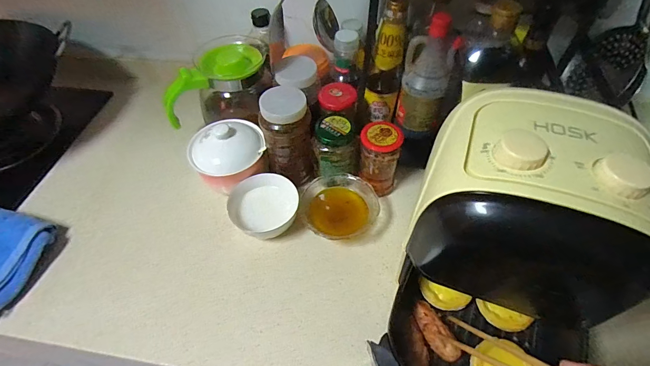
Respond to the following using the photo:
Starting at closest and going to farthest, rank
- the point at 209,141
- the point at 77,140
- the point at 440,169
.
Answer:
the point at 440,169 < the point at 209,141 < the point at 77,140

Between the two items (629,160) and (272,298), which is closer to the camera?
(629,160)

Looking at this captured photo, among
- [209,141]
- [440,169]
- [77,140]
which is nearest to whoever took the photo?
[440,169]

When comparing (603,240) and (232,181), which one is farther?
(232,181)

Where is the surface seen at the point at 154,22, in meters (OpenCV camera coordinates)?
(-0.362, -0.338, 0.722)

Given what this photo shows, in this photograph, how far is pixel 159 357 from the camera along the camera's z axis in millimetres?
448

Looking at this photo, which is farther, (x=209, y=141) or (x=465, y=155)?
(x=209, y=141)

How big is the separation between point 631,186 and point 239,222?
0.46m

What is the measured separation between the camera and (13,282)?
1.626ft

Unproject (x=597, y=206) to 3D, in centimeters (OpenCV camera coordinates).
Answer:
(20.5, 1.8, 25.8)

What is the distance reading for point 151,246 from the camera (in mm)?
544

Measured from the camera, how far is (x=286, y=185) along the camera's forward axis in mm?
551

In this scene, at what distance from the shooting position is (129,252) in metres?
0.53

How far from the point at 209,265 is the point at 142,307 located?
102 millimetres

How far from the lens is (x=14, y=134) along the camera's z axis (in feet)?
2.22

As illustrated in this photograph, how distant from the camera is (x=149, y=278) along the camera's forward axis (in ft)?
1.66

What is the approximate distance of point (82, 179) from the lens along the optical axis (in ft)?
2.06

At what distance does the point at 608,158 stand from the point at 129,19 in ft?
2.77

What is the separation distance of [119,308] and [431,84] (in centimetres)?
57.6

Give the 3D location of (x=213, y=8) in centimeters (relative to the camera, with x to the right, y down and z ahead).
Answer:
(-23.9, -37.5, 73.2)

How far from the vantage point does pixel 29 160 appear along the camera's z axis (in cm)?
69.6

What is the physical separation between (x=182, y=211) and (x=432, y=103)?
1.514 ft

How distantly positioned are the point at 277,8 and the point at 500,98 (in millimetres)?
355
